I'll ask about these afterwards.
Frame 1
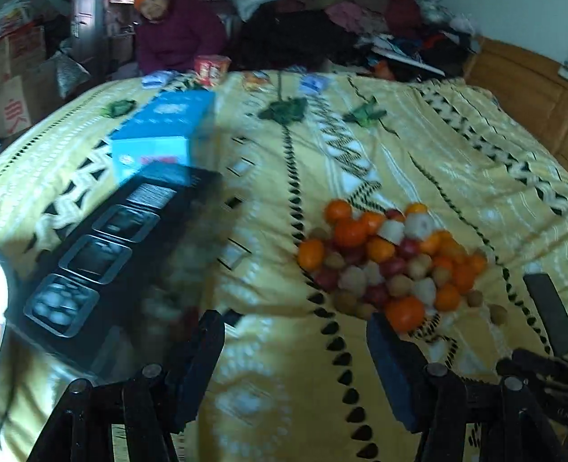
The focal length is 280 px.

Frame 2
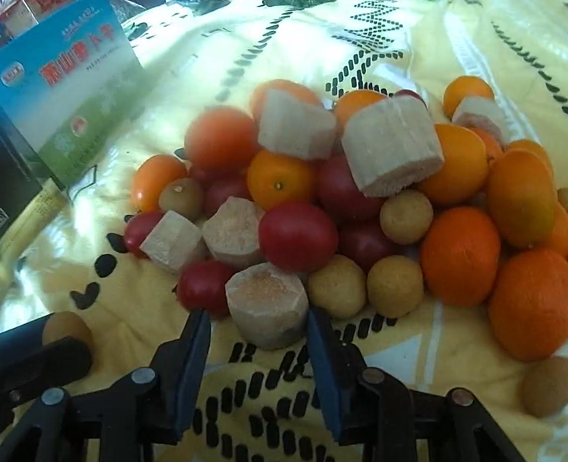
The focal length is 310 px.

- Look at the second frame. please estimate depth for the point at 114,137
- 24.9 cm
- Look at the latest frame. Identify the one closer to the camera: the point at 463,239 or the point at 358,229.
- the point at 463,239
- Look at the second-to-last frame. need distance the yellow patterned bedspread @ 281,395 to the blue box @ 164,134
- 24.3 cm
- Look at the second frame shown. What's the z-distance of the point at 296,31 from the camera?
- 29.2 cm
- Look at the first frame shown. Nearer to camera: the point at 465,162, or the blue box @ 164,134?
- the blue box @ 164,134
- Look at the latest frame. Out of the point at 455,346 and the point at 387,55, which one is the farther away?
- the point at 387,55
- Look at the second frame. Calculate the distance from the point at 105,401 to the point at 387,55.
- 27.0 cm
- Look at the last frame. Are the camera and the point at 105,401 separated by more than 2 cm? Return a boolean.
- true
